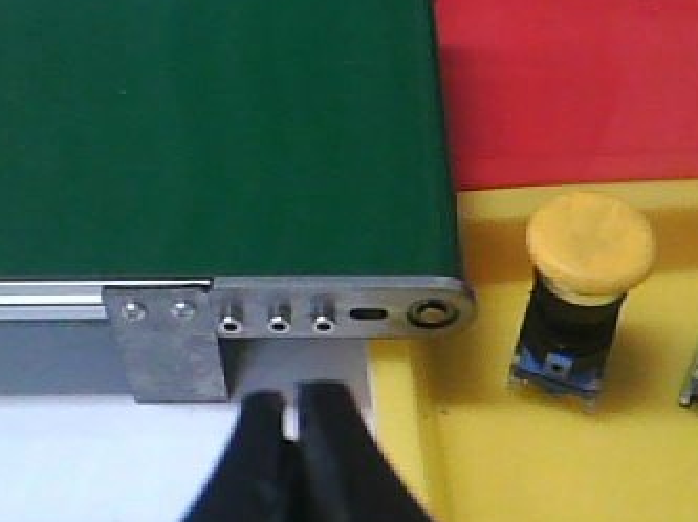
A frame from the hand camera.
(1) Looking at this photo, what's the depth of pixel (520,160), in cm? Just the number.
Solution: 43.5
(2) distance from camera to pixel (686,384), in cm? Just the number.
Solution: 36.7
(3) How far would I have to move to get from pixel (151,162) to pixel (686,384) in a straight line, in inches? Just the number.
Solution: 7.8
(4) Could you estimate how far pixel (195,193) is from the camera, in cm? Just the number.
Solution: 33.4
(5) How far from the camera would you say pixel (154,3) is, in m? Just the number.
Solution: 0.389
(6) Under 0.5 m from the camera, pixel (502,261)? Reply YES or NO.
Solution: YES.
